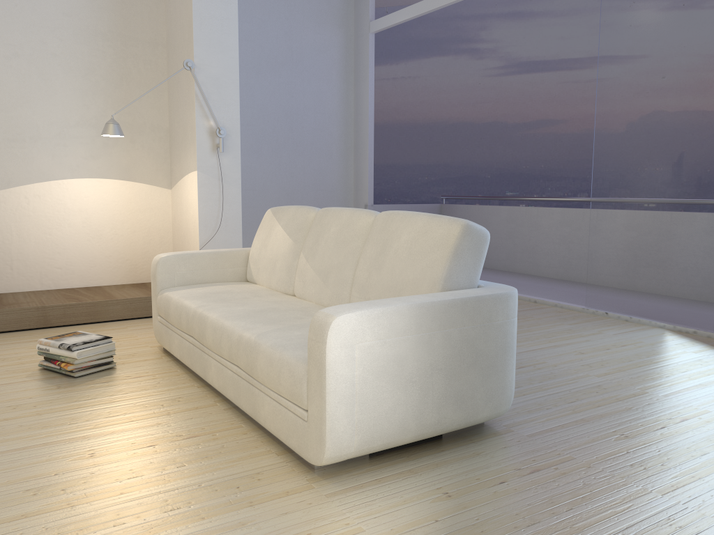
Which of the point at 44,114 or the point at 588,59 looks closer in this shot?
the point at 44,114

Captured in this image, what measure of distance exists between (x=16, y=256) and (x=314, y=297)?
2858 millimetres

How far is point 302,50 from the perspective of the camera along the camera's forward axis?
705cm

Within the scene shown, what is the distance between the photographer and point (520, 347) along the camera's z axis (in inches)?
148

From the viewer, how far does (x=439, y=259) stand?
7.86ft

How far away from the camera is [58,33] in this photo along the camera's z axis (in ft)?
15.4

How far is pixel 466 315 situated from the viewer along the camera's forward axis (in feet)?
7.32

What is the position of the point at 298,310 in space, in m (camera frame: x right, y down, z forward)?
(-0.27, 0.20, 2.91)

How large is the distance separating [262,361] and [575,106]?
8.74m

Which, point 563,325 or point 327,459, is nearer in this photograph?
point 327,459

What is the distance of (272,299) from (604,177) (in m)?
2.86

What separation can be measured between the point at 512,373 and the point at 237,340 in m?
1.12

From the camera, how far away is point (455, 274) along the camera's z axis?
238cm

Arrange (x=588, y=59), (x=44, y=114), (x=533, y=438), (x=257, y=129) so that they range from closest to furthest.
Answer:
1. (x=533, y=438)
2. (x=44, y=114)
3. (x=257, y=129)
4. (x=588, y=59)

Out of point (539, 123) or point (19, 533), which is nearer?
point (19, 533)

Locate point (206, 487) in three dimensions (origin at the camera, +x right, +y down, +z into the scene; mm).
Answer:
(-481, 706, 1979)

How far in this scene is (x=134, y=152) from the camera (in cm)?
507

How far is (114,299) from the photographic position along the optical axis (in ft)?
14.6

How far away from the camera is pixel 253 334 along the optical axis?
2.49 metres

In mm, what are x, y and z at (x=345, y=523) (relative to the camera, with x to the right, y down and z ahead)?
(-33, 734, 1772)

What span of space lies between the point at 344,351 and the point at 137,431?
102 cm

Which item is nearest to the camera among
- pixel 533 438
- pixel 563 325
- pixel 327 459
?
pixel 327 459

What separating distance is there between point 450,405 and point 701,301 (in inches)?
107
